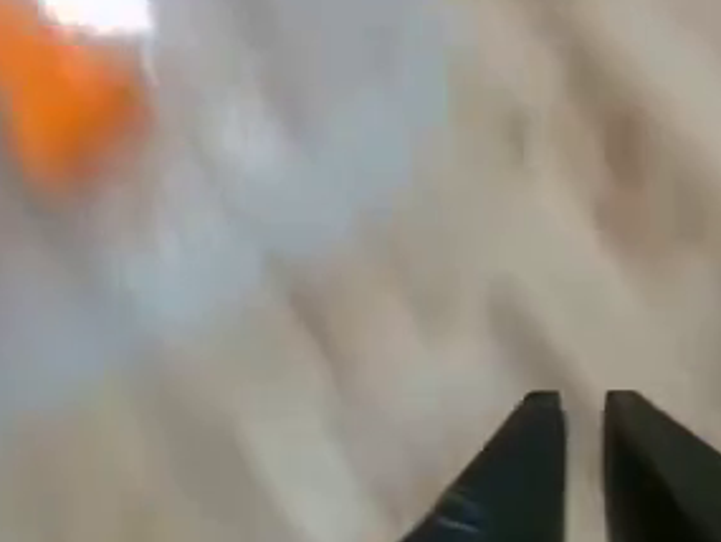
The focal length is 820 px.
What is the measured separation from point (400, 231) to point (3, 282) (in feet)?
0.564

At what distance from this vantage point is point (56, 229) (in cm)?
39.0

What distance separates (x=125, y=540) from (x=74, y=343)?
8.6cm

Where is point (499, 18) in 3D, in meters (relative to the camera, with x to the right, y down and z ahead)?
(0.065, -0.116, 0.378)

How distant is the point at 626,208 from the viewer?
353 mm

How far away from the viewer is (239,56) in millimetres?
393

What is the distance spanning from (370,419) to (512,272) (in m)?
0.087

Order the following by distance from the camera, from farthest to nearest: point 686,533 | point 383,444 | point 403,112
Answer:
point 403,112 > point 383,444 > point 686,533

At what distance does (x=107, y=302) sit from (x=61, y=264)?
0.027 metres

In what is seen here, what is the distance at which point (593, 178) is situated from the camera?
1.173 feet

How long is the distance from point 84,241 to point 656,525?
0.346 meters

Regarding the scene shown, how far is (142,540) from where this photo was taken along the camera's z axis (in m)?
0.358

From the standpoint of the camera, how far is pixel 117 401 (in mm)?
371

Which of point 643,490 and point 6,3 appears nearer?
point 643,490

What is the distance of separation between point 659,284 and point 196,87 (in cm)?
22.5

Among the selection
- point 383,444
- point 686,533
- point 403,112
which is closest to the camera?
point 686,533

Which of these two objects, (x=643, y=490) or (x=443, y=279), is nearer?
(x=643, y=490)

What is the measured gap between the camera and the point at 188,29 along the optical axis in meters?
0.399

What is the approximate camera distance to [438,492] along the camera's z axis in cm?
34.3

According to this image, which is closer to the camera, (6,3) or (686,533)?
(686,533)

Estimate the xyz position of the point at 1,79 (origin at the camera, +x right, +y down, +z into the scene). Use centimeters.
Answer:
(-14.3, -7.7, 37.0)

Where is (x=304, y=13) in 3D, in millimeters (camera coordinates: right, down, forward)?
(-23, -118, 393)

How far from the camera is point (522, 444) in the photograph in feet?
0.278
